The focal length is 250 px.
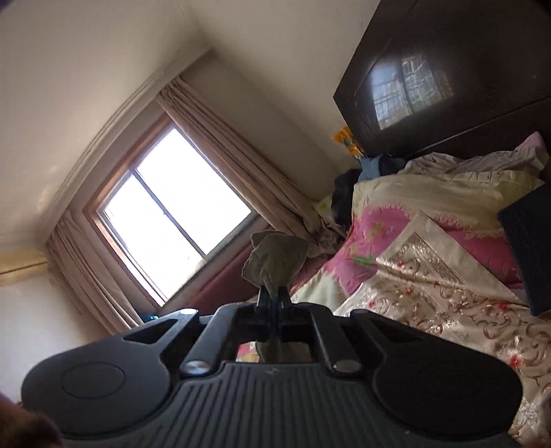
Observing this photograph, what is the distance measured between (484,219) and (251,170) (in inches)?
73.18

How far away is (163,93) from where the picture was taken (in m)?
2.001

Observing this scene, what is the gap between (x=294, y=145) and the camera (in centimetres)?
213.6

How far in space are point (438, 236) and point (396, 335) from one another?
500mm

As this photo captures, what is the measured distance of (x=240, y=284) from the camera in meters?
2.132

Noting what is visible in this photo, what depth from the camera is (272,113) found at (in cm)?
213.3

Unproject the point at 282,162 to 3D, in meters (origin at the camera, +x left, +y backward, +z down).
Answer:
(-0.091, -2.131, -0.592)

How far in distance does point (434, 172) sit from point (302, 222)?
149.6cm

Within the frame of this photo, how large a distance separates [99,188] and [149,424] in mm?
2879

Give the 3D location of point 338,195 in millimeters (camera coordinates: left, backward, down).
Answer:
(-389, -1465, -213)

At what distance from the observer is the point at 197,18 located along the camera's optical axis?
1568 millimetres

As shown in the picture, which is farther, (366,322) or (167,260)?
(167,260)

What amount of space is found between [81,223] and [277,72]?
8.121ft

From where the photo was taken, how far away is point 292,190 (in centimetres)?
207.9

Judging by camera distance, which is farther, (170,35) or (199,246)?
(199,246)

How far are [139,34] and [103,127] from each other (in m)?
0.959

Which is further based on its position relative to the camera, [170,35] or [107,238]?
[107,238]

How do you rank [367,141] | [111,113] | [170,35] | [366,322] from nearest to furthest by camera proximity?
1. [366,322]
2. [367,141]
3. [170,35]
4. [111,113]

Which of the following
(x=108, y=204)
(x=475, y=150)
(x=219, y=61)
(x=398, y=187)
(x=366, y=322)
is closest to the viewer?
(x=366, y=322)

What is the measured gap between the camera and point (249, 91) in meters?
2.121

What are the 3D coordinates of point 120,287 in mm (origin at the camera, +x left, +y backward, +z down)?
(1578, -2305, 575)

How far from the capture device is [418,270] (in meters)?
0.474

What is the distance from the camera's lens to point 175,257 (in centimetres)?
243.3
